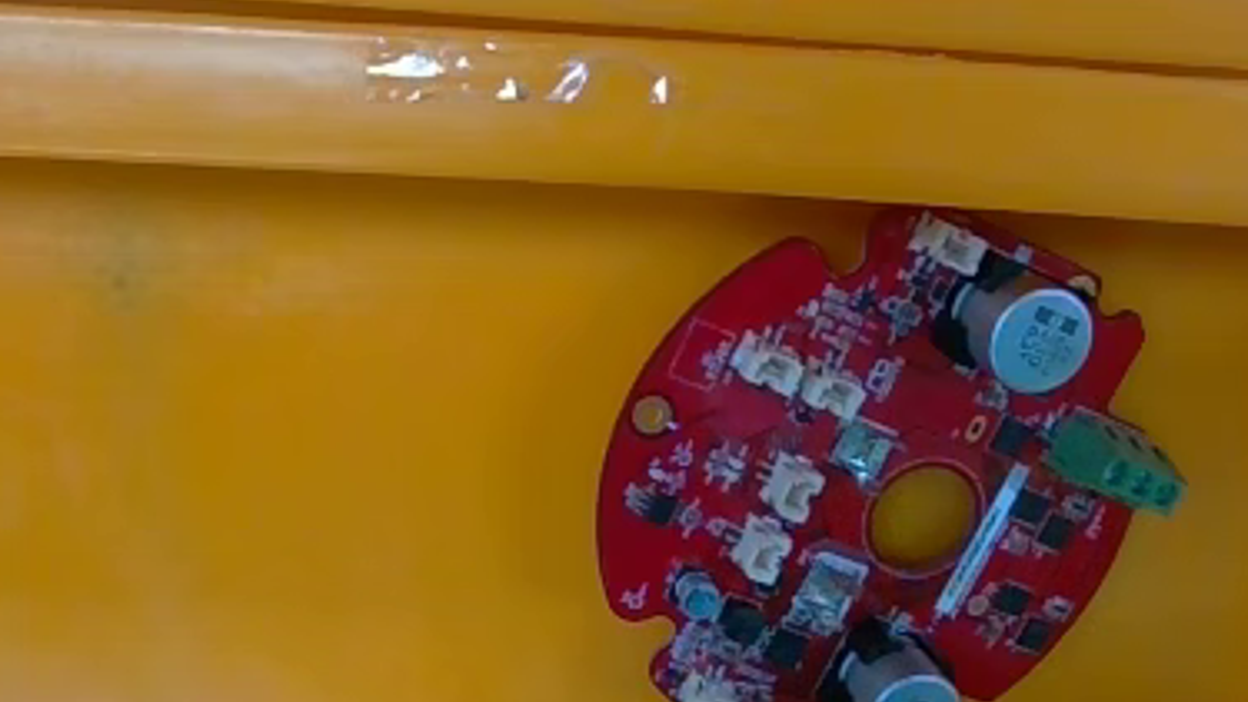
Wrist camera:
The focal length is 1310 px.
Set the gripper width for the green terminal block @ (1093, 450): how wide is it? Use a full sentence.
The real-world width of the green terminal block @ (1093, 450) is close to 1.1 centimeters.

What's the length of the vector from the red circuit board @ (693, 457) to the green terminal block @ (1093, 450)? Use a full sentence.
The distance of the red circuit board @ (693, 457) from the green terminal block @ (1093, 450) is about 6.2 centimeters.

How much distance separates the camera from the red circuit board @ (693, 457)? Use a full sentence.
Seen from the camera, the red circuit board @ (693, 457) lies at a depth of 19.9 centimeters.

